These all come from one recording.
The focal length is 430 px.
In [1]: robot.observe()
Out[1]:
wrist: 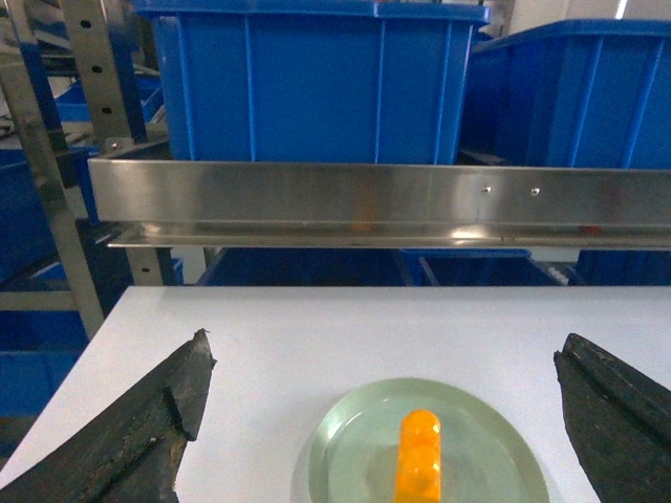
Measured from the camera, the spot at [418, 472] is 11.4 inches away.
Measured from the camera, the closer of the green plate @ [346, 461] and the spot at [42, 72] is the green plate @ [346, 461].
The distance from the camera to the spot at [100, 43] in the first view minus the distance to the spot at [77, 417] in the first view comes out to 4.9 inches.
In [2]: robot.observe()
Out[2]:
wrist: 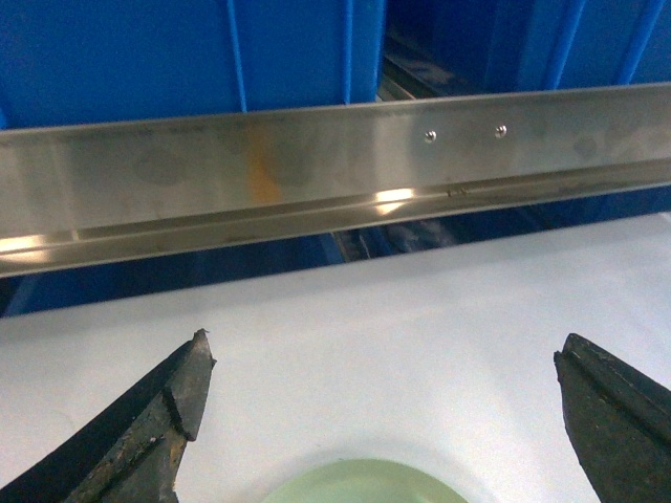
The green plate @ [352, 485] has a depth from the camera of 10.8 inches.
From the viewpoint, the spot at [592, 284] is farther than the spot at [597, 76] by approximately 4.1 inches.
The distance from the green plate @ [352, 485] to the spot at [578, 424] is 8.5 inches.
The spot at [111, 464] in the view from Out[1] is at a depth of 2.6 inches.
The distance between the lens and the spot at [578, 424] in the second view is 3.7 inches.
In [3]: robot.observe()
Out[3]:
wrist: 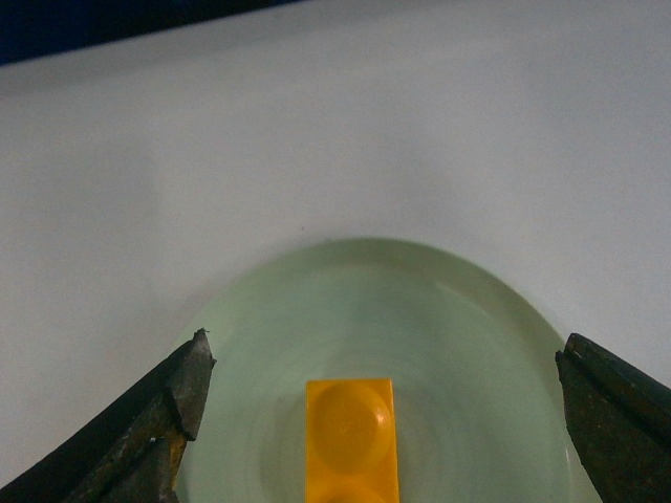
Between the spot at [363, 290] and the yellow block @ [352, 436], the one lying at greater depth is the spot at [363, 290].
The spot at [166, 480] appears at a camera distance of 3.3 inches.
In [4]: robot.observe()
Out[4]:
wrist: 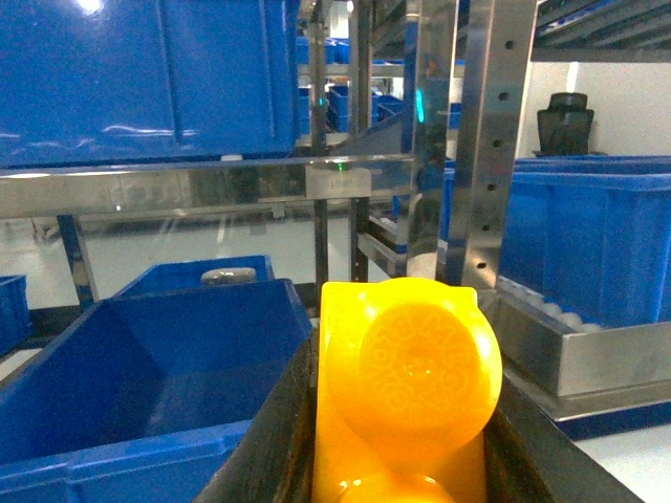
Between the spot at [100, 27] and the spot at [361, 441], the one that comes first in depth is the spot at [361, 441].
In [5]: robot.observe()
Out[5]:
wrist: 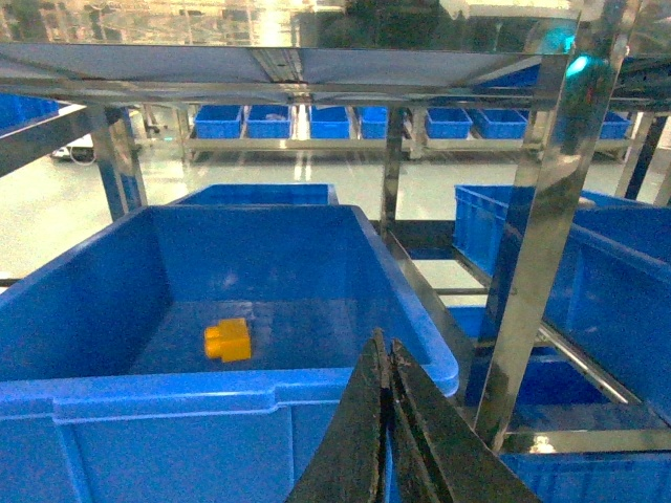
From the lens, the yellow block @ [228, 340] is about 21.9 inches away.
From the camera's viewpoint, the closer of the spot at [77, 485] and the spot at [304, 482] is the spot at [304, 482].
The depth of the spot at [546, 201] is 12.9 inches.
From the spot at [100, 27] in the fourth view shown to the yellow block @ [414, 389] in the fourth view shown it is 17.9 inches.
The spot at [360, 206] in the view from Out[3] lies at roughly 8.7 inches from the camera.
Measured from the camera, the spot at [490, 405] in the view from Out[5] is 17.0 inches away.
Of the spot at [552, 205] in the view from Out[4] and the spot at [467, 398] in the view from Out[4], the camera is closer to the spot at [467, 398] in the view from Out[4].
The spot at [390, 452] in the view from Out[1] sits 14.1 inches from the camera.
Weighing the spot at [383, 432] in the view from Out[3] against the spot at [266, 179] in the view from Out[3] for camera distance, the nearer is the spot at [383, 432] in the view from Out[3].
